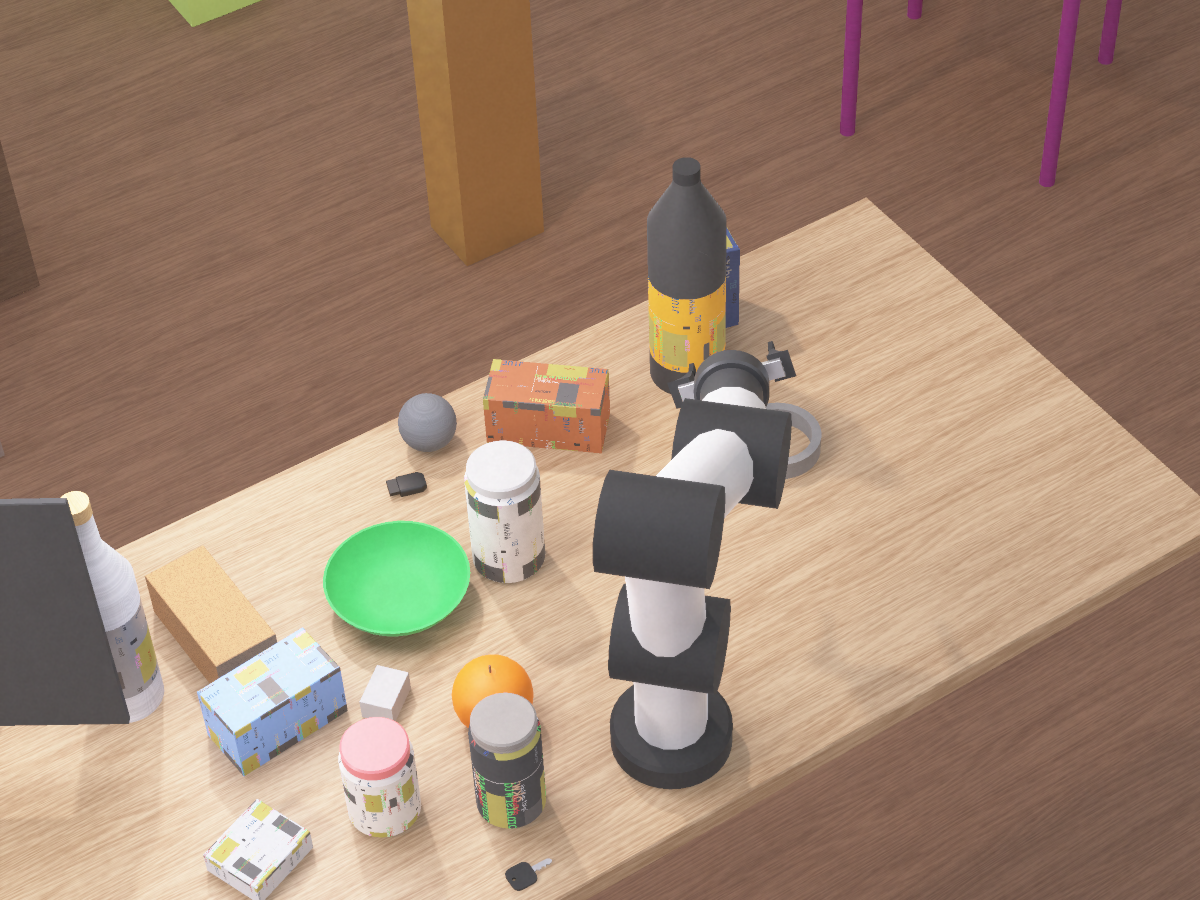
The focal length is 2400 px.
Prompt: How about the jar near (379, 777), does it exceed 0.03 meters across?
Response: yes

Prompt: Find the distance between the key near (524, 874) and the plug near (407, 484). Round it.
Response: 0.5 meters

